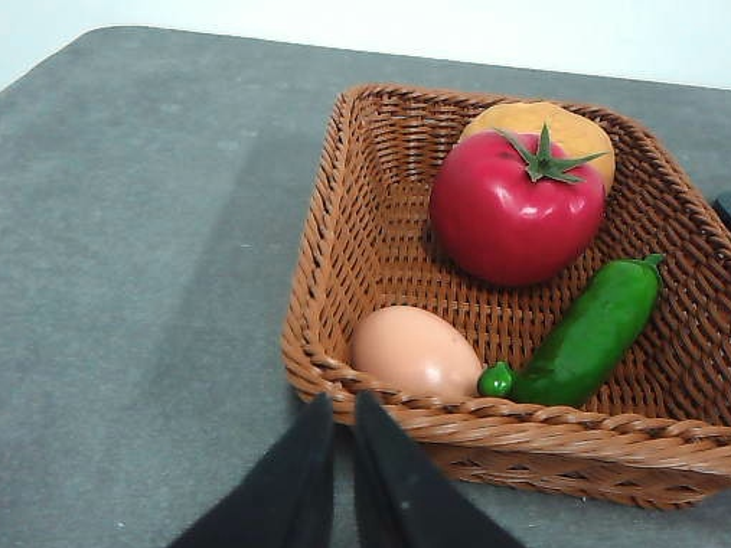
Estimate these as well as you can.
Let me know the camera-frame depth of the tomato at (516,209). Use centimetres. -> 30.2 centimetres
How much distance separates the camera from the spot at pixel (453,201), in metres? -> 0.320 metres
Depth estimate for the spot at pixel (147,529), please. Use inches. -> 8.9 inches
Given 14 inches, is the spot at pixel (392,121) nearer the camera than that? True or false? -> False
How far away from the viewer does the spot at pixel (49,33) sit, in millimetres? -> 685 millimetres
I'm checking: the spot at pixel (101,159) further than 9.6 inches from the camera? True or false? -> True
